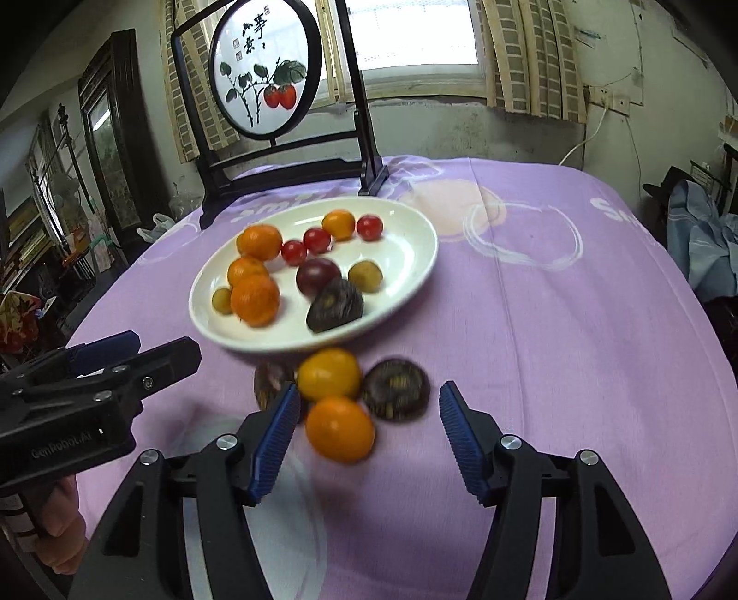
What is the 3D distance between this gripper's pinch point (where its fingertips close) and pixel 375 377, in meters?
0.045

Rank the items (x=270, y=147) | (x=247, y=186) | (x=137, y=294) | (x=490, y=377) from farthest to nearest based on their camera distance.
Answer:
1. (x=247, y=186)
2. (x=270, y=147)
3. (x=137, y=294)
4. (x=490, y=377)

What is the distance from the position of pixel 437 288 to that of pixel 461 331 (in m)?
0.053

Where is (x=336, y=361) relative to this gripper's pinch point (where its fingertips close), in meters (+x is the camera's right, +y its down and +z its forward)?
(-0.022, -0.008, 0.043)

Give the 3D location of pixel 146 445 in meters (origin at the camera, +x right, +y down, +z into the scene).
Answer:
(-0.193, 0.112, 0.168)

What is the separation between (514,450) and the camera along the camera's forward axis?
0.228 ft

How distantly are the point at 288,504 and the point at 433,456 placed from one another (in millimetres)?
92

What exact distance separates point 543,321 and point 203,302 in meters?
0.312

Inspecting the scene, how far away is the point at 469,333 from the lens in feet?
0.683

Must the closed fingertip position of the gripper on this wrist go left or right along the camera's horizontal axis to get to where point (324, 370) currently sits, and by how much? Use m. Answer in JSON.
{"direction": "left", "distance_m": 0.029}

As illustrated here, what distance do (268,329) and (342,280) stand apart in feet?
0.270

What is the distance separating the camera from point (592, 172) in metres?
0.716

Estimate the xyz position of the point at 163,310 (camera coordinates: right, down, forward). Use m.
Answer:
(-0.268, -0.005, 0.297)

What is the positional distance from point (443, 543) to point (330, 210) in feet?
1.209

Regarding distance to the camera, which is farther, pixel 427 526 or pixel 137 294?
pixel 137 294

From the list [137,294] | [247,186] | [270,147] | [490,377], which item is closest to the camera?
[490,377]

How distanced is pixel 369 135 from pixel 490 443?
43.9cm

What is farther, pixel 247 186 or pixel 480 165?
pixel 247 186

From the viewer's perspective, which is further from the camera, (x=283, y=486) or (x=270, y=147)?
(x=270, y=147)

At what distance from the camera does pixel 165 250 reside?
16.82 inches

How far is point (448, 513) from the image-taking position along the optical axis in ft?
0.403

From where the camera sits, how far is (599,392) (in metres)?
0.145

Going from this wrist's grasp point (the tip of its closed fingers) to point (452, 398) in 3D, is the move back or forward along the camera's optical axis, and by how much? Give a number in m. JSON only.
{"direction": "back", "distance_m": 0.025}

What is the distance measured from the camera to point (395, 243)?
0.985 feet

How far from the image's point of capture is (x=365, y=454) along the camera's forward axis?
0.143m

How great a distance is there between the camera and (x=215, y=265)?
296 mm

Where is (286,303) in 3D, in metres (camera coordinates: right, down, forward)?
(-0.079, -0.011, 0.257)
